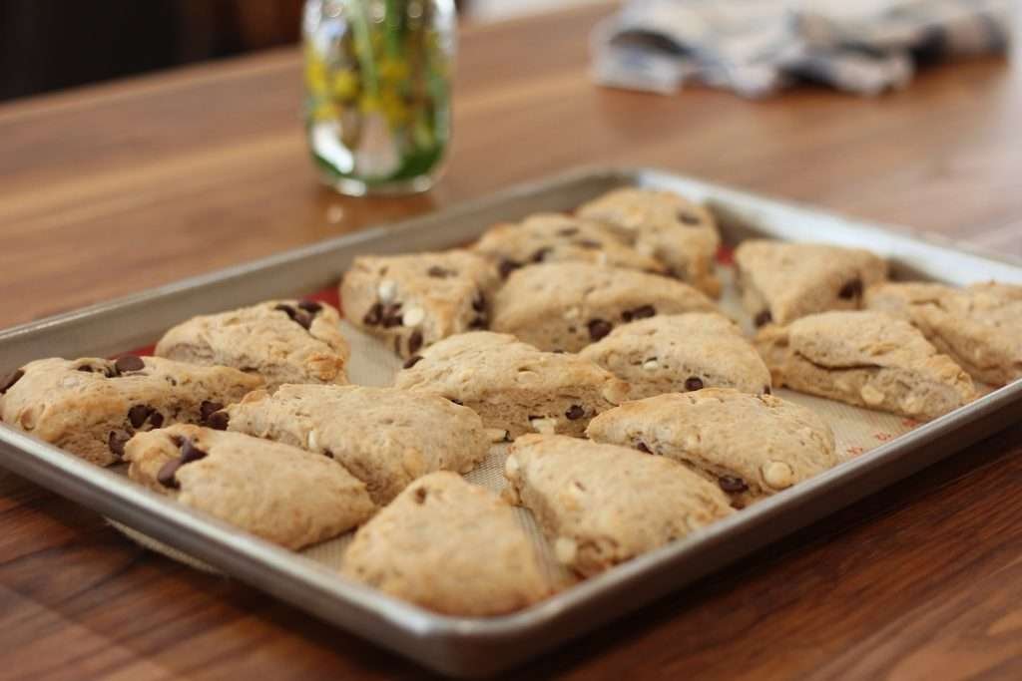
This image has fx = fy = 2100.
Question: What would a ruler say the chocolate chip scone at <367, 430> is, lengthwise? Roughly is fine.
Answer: 9cm.

